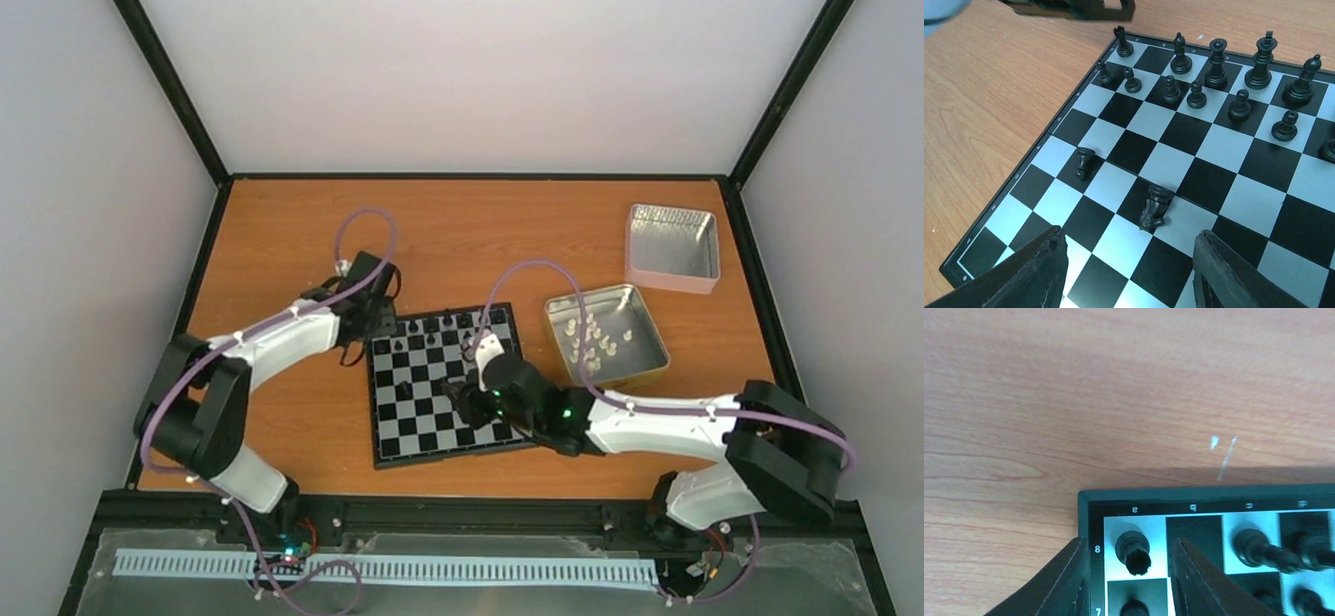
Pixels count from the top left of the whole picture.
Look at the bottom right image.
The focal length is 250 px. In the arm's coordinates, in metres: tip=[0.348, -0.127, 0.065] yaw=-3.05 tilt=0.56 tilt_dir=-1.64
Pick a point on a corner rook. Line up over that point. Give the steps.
Corner rook: pixel (1132, 553)
Going straight down, the gripper lands at: (1127, 545)
Error right in the image ≈ 0.003 m
Error up in the image ≈ -0.002 m
Image right, in the arm's axes = (cos(yaw), sin(yaw)) = (cos(-3.05), sin(-3.05)) = (-0.996, -0.091)
Image up, in the arm's axes = (-sin(yaw), cos(yaw)) = (0.091, -0.996)
Move = error right × image right + error up × image up = 0.003 × (-0.996, -0.091) + (-0.002) × (0.091, -0.996) = (-0.003, 0.002) m
New position = tip + move = (0.348, -0.127) + (-0.003, 0.002) = (0.345, -0.125) m
Length of the move = √((-0.003)² + 0.002²) = 0.004 m
Already lined up (within 0.02 m)? 0.004 < 0.02, so yes
